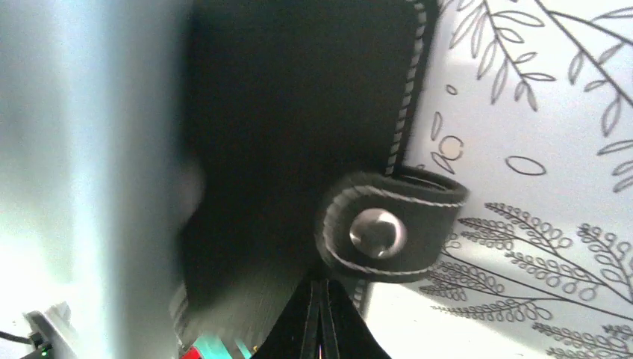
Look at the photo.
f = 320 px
Has the surface at (x=407, y=75) got more than 0.14 m of space between it and the camera? True or false? false
Please give distance of the surface at (x=472, y=326) from the surface at (x=490, y=244). Reply in plain English. Somewhere around 0.026 m.
How long would a straight line from the surface at (x=529, y=343) to the surface at (x=610, y=344) be? Reply in plain English. The distance is about 0.016 m.
Depth of the surface at (x=467, y=78) from the viewer? Reply in plain English. 0.074 m from the camera.
i need the depth for the surface at (x=612, y=223)
Reply in plain English. I'd say 0.065 m.
Find the depth of the surface at (x=490, y=244). Reply in plain English. Looks like 0.080 m.
For this image, determine the depth of the surface at (x=610, y=344). Reply in plain English. About 0.071 m from the camera.
